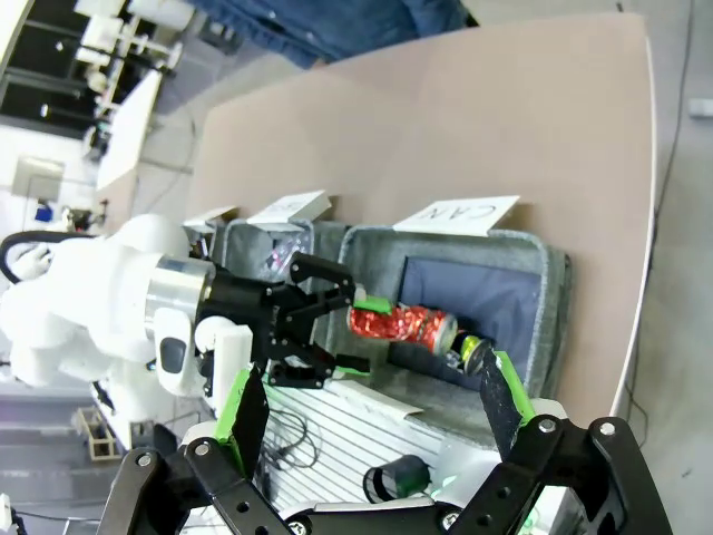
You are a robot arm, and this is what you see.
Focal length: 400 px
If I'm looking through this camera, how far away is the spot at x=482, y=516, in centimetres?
It's roughly 7.0 centimetres from the lens.
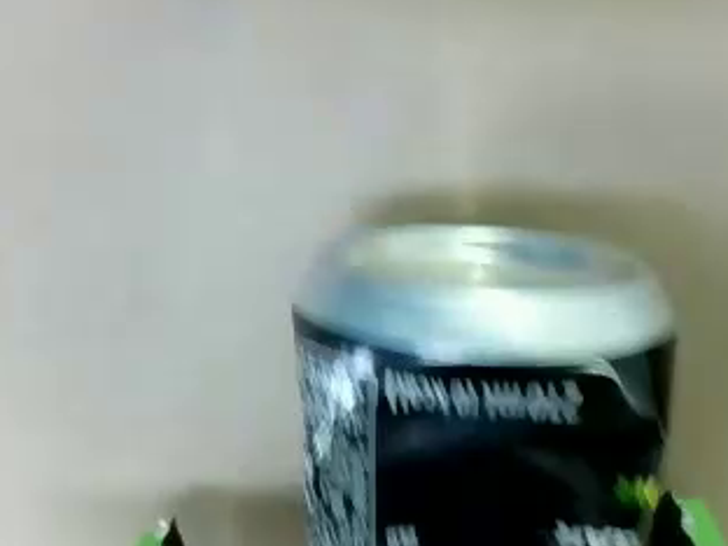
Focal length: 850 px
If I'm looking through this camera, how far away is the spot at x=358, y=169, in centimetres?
It's roughly 14.3 centimetres from the lens.
